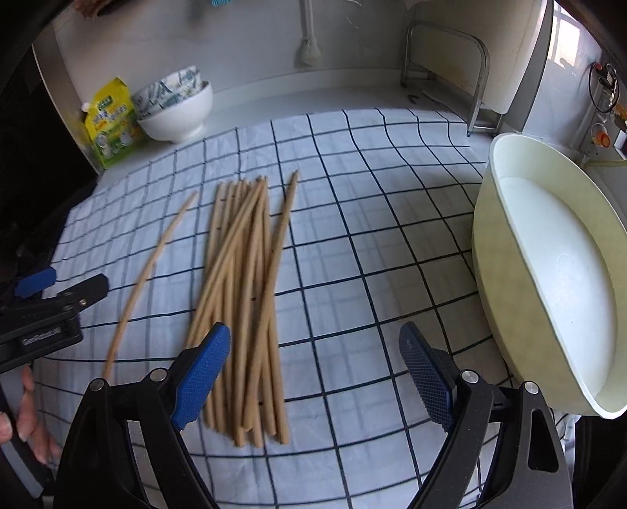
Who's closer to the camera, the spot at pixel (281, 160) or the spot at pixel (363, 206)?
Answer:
the spot at pixel (363, 206)
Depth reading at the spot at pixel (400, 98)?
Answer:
roughly 34.6 cm
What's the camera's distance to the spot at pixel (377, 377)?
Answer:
roughly 14.5 cm
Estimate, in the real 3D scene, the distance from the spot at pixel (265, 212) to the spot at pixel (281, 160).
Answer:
roughly 8.6 cm
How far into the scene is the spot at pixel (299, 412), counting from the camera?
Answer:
roughly 13.8 cm
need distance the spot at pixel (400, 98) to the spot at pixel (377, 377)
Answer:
roughly 45.0 cm
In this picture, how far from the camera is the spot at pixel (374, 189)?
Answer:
roughly 22.5 cm
